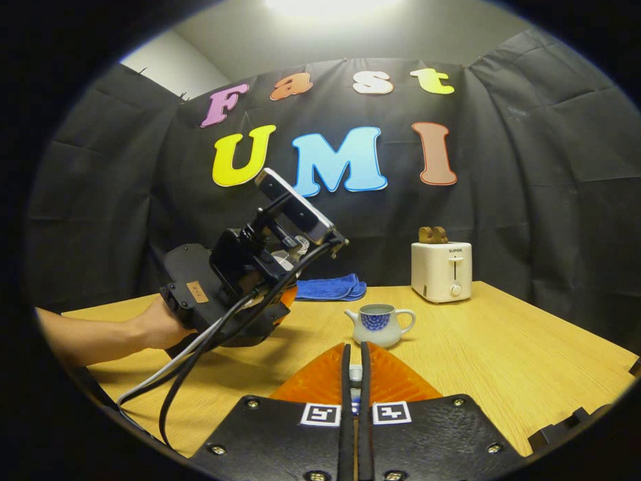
- Distance of point x=417, y=310 from the lens?
- The image puts point x=417, y=310 at a depth of 45.5 cm.
- Work out how far point x=517, y=346 is from the camera's viewpoint.
- In camera coordinates, point x=517, y=346 has a depth of 19.1 cm.
- Quick one: depth of point x=467, y=310?
- Looking through the camera, point x=467, y=310 is about 39.0 cm away.
- Checking: how far is point x=276, y=127 from my camera right now?
- Point x=276, y=127 appears at a camera distance of 84.6 cm.
- Point x=340, y=168 is it farther from camera than point x=329, y=347? Yes or no?
- Yes.
- What's the distance to point x=335, y=186 from the camera position?
- The range from the camera to point x=335, y=186 is 76.7 cm.
- Estimate how far point x=340, y=168 lies from point x=276, y=127 in the physical scene.
- The Euclidean distance from point x=276, y=127 to point x=340, y=168 measures 39.3 cm.
